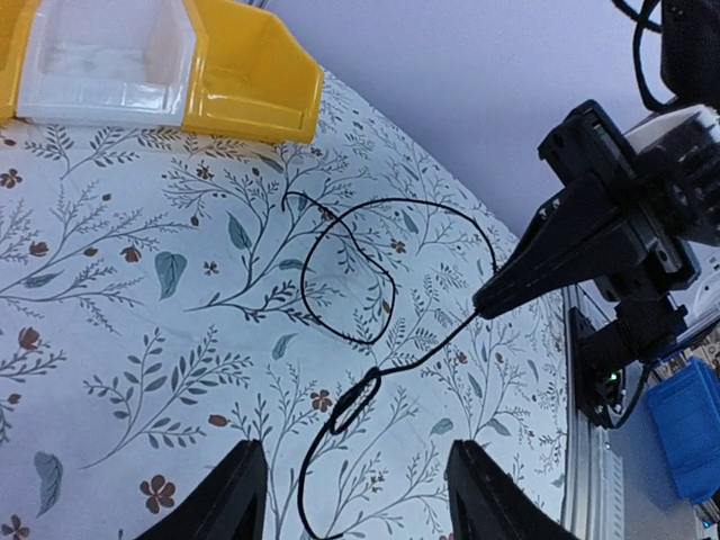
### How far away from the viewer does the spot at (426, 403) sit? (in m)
0.252 metres

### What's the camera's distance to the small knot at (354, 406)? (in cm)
21.9 centimetres

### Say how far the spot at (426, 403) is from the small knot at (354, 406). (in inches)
2.4 inches

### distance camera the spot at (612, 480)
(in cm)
31.8 centimetres

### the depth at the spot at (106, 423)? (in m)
0.136 metres

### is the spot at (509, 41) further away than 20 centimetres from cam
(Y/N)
Y

